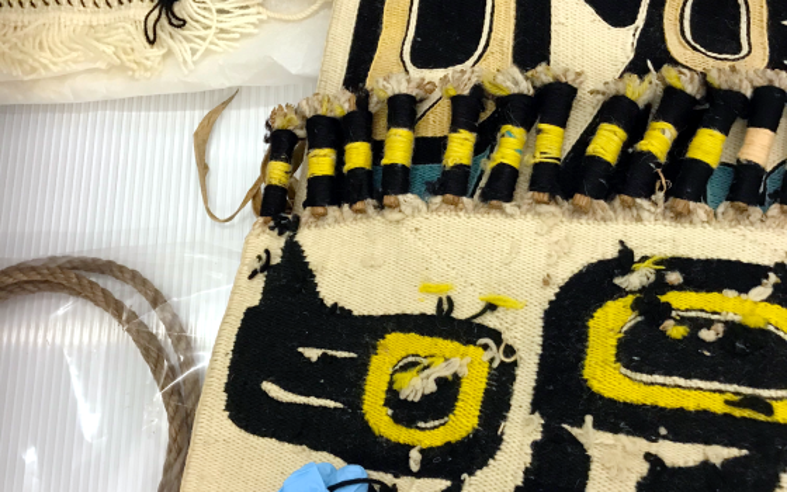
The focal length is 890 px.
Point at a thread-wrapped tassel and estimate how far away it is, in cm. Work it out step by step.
Pixel: (709, 144)
Endpoints: (680, 219), (737, 69)
Size in the image = √((737 - 680)² + (219 - 69)²) = 160 px
True size ≈ 5.9 cm
Distance = focal length × true size / size in the image = 890 × 5.9 / 160 = 32.8 cm
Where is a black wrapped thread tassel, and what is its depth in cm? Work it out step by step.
Pixel: (658, 137)
Endpoints: (628, 205), (687, 70)
Size in the image = √((687 - 628)² + (205 - 70)²) = 147 px
True size ≈ 5.4 cm
Distance = focal length × true size / size in the image = 890 × 5.4 / 147 = 32.7 cm
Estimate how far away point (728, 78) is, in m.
0.331
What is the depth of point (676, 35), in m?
0.357
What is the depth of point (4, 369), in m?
0.431
